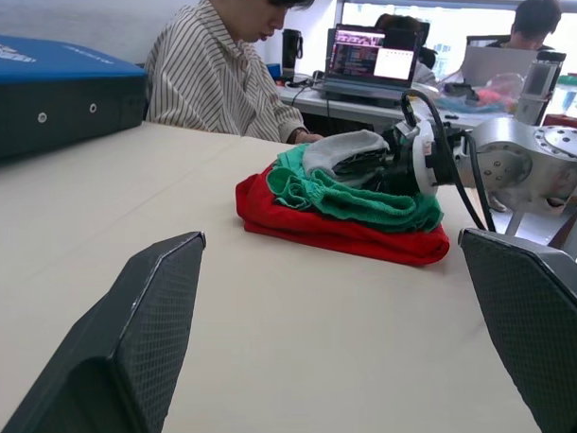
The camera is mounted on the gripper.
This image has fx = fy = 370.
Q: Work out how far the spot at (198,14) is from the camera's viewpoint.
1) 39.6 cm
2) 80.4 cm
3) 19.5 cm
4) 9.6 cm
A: 2
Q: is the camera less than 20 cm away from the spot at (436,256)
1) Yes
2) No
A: 2
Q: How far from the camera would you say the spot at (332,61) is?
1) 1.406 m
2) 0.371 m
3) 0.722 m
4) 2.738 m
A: 1
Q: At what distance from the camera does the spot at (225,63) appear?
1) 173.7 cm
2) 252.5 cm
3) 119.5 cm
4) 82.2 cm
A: 4
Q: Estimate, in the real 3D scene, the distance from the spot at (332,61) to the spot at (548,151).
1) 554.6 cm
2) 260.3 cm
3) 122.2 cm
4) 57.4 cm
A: 3
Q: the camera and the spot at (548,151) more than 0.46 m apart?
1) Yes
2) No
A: 2
